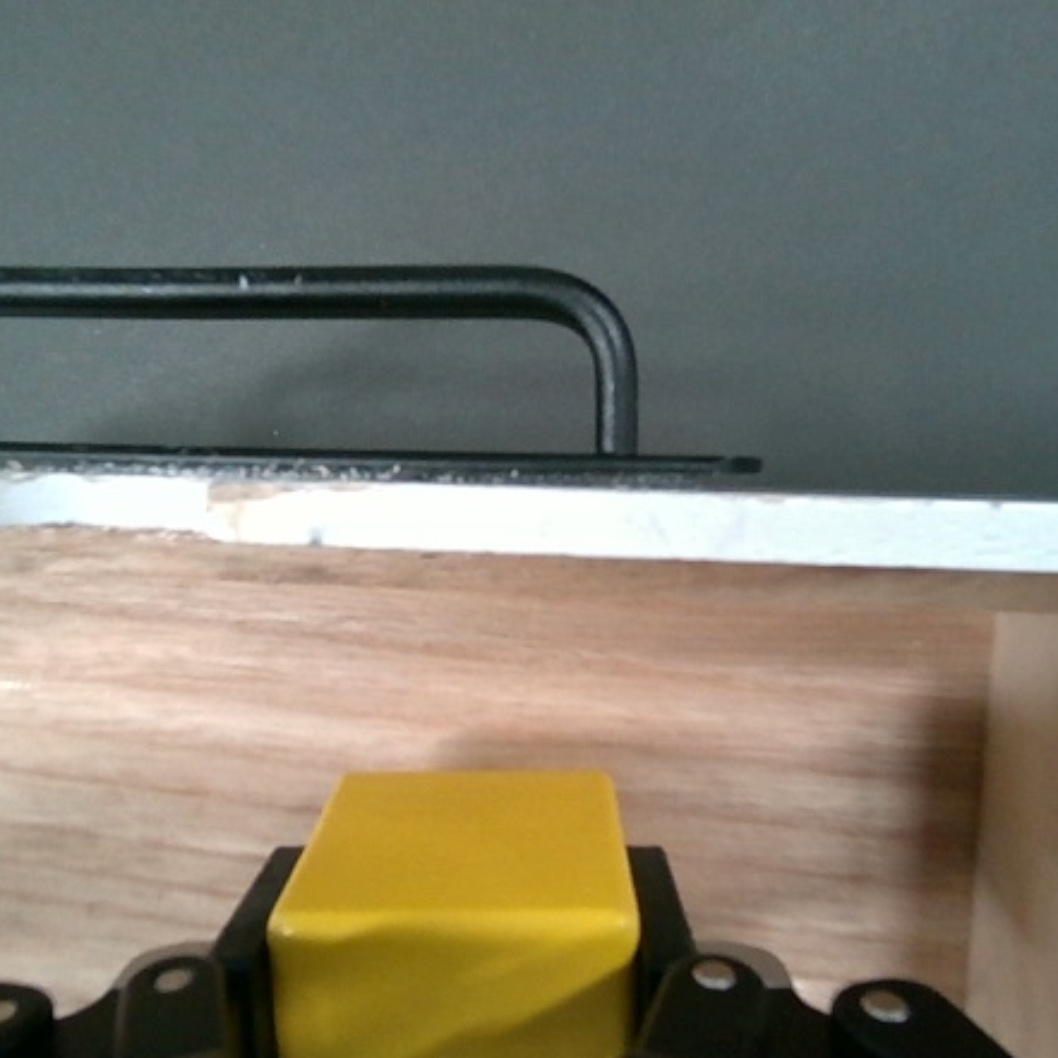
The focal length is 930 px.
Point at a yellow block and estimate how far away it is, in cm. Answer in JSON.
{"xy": [452, 924], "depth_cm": 11.7}
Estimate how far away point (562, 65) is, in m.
0.265
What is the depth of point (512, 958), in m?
0.117
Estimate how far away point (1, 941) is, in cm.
20.4
